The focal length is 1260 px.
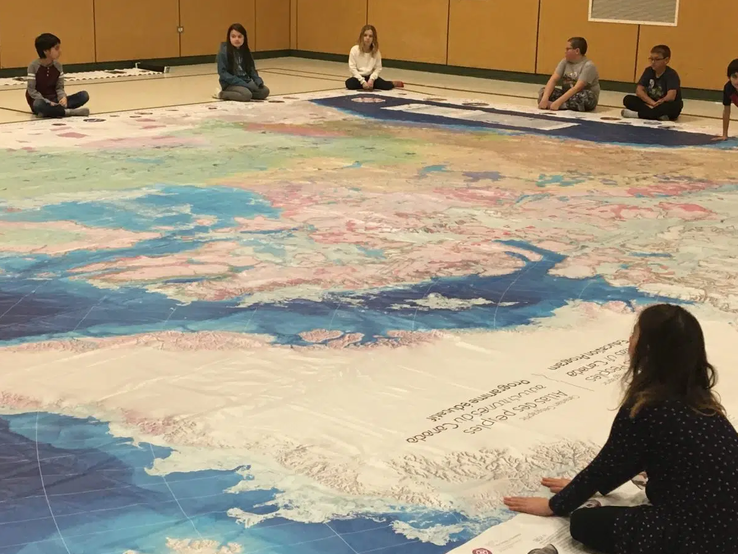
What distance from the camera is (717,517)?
9.68 ft

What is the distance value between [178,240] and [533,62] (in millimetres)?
8295

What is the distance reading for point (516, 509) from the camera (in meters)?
3.31

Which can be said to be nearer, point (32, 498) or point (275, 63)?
point (32, 498)

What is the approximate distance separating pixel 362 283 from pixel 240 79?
6.47 m

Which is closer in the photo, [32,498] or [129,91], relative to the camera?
[32,498]

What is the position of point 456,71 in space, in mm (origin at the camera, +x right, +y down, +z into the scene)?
(1002, -2351, 14497)

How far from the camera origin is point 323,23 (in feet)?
51.6

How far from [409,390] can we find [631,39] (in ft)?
31.2

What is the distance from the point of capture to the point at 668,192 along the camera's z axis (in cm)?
767

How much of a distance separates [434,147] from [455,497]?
6.08m

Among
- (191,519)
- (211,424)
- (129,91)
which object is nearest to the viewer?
(191,519)

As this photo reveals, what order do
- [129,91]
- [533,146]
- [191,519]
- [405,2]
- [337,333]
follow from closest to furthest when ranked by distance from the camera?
1. [191,519]
2. [337,333]
3. [533,146]
4. [129,91]
5. [405,2]

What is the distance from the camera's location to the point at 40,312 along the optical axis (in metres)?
5.00

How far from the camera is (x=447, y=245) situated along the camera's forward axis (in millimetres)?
6214

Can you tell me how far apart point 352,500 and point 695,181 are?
530cm

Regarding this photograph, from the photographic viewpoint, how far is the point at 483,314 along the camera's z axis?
16.6 ft

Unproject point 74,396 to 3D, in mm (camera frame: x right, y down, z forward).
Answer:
(-964, 394, 4104)

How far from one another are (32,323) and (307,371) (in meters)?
1.20

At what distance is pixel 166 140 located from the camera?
9.27 m

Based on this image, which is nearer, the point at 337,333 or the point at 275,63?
the point at 337,333

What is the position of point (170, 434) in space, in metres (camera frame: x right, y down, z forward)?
(-0.61, 0.48, 3.81)

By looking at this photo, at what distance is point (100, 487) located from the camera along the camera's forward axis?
11.3 ft
